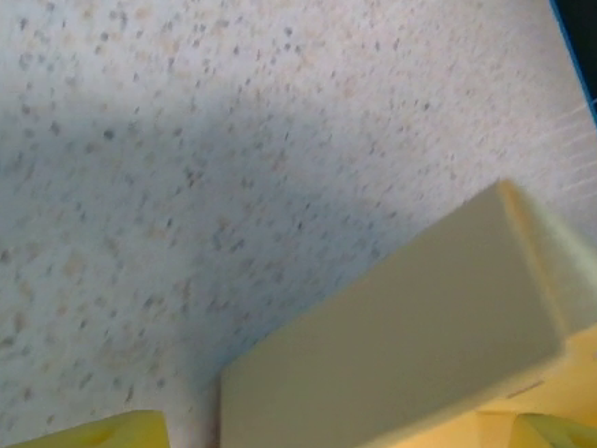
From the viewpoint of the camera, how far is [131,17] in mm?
183

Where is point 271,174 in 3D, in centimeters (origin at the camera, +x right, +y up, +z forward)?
(-1.0, 1.9, 20.5)

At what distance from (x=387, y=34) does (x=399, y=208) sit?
0.11 meters

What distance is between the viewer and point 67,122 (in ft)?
0.51

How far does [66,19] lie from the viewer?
16.5 centimetres

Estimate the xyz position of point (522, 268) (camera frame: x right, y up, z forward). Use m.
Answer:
(0.044, -0.009, 0.101)

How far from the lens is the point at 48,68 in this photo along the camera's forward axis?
156mm

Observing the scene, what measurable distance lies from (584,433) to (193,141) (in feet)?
0.48

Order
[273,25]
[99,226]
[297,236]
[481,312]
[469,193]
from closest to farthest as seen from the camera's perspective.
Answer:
[481,312] < [99,226] < [297,236] < [273,25] < [469,193]

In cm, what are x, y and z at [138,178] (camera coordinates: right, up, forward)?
(-4.8, 1.4, 16.5)

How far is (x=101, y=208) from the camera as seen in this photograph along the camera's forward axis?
15.4 cm

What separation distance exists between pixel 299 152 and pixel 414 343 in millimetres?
122

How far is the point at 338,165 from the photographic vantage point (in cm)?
23.5

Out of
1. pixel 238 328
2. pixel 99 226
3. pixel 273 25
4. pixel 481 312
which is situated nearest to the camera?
pixel 481 312

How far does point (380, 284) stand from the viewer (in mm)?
131

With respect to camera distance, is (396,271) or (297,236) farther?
(297,236)

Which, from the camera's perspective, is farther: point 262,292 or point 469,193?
point 469,193

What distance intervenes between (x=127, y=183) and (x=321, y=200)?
84mm

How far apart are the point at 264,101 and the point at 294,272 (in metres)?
0.07

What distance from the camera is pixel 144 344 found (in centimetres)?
14.9

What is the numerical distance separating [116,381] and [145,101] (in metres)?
0.09

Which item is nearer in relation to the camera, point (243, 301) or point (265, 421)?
point (265, 421)

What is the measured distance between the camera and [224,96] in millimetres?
201
